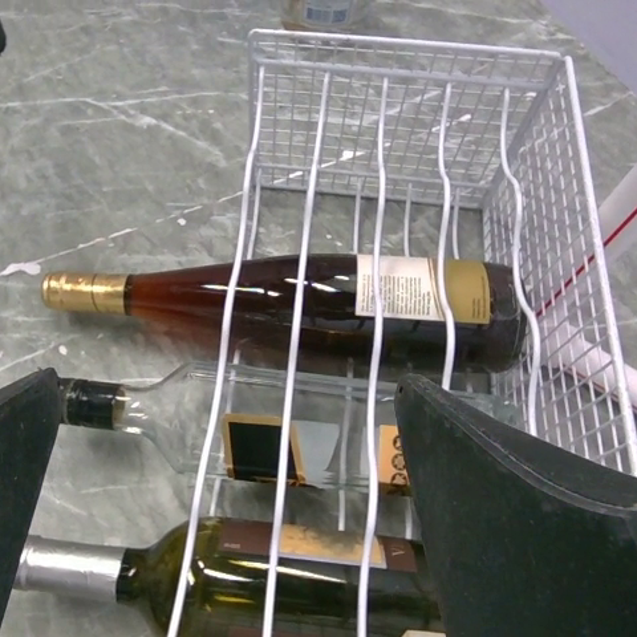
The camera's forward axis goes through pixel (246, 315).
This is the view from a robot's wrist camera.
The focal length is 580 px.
> camera frame (x right, y down, z forward): where is the bottle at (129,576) relative to the fingertip point, in centimetres?
-5.7, 12.0, 15.6
